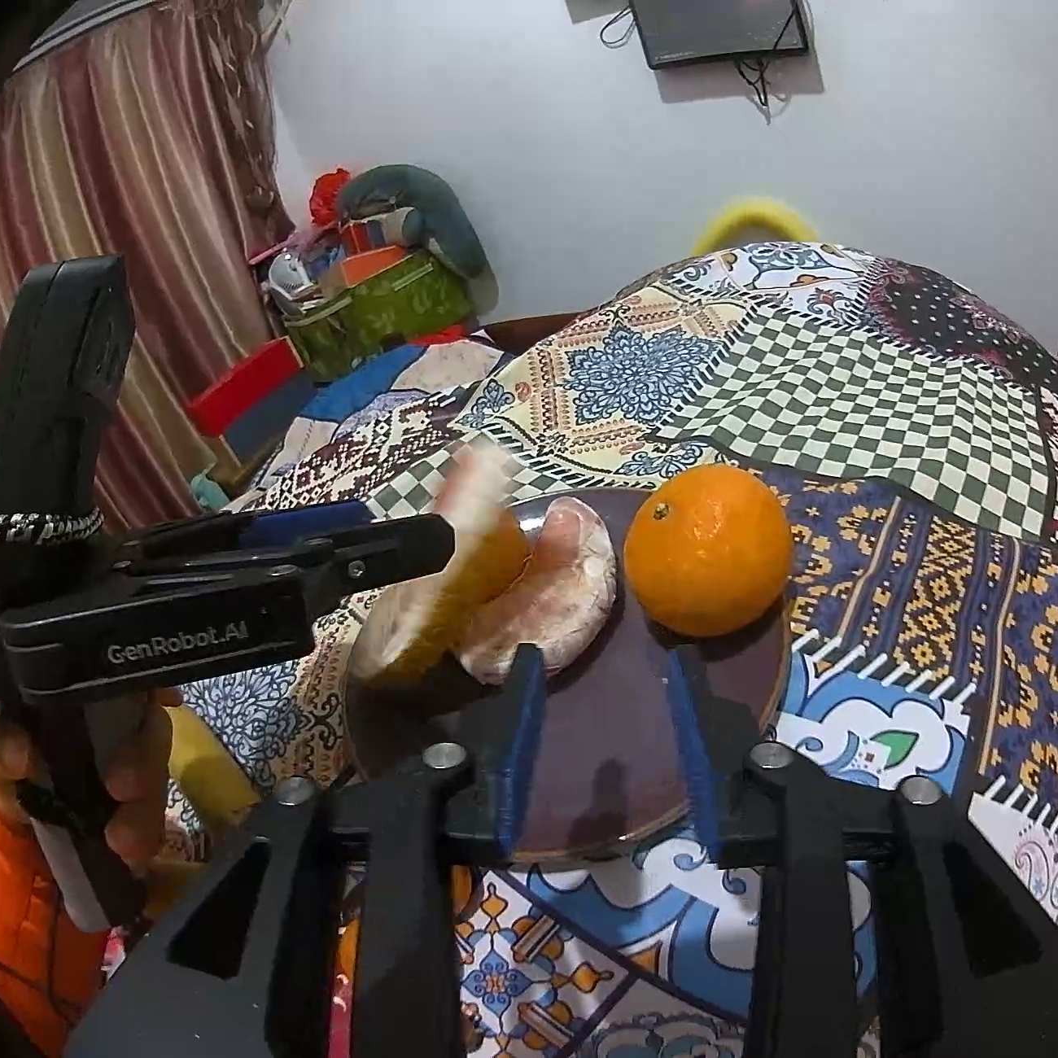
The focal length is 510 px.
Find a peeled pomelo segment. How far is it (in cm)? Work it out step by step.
Position in the image: (559, 604)
Opposite edges: (516, 581), (595, 636)
Span in the image = √((595 − 516)² + (636 − 581)²) = 96 px
True span ≈ 4.1 cm
Depth = focal length × true span ÷ span in the image = 510 × 4.1 ÷ 96 = 21.8 cm
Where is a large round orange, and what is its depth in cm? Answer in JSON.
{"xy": [708, 545], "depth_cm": 17.0}
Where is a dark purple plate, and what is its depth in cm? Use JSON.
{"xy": [609, 784], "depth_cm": 16.0}
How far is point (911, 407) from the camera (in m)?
0.291
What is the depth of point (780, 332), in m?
0.384
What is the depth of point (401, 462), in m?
0.356
